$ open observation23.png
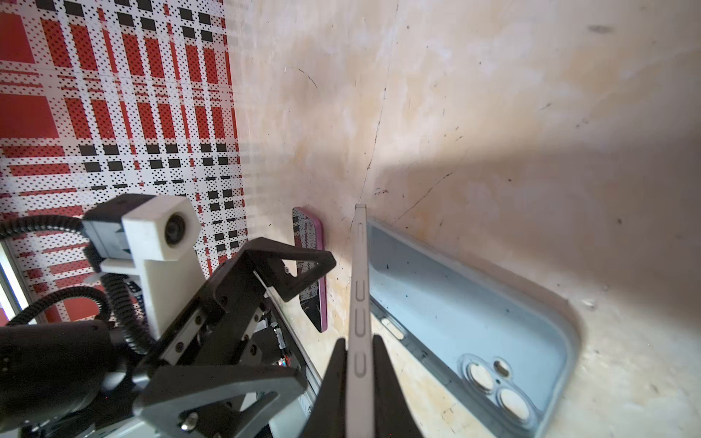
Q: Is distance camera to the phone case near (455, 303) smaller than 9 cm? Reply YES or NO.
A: NO
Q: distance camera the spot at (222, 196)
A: From the lens, the spot at (222, 196) is about 64.8 cm away.
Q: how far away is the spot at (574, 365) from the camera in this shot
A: The distance from the camera to the spot at (574, 365) is 10.4 cm.
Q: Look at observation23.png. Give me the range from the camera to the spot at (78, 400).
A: Along the camera's viewing axis, the spot at (78, 400) is 16.2 cm out.
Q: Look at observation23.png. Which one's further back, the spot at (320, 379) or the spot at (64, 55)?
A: Between the spot at (320, 379) and the spot at (64, 55), the one lying at greater depth is the spot at (64, 55).
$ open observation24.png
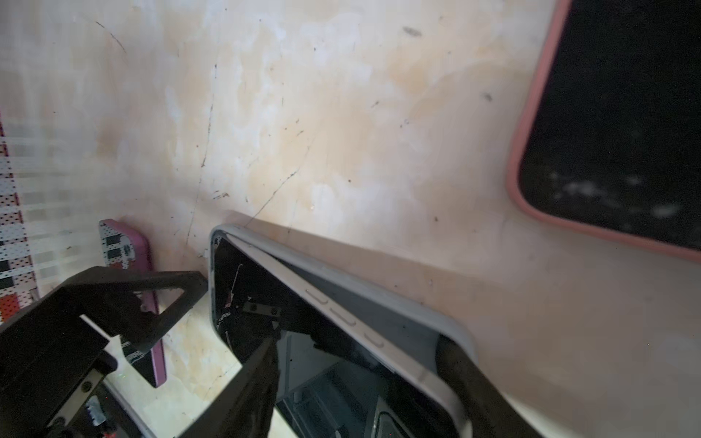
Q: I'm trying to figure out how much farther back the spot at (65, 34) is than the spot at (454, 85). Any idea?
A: Seen from the camera, the spot at (65, 34) lies further off than the spot at (454, 85) by about 13.4 cm.
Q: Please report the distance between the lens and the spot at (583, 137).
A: Relative to the camera, the spot at (583, 137) sits at a depth of 6.2 cm.
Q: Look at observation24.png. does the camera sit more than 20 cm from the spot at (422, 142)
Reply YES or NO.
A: NO
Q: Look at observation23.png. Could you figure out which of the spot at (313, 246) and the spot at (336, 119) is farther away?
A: As for the spot at (313, 246) and the spot at (336, 119), the farther away is the spot at (313, 246).
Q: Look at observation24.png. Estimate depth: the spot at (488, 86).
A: The range from the camera to the spot at (488, 86) is 7.7 cm.
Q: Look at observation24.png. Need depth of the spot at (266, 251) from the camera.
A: The spot at (266, 251) has a depth from the camera of 12.7 cm.
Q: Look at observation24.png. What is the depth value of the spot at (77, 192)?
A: The distance from the camera to the spot at (77, 192) is 26.5 cm.
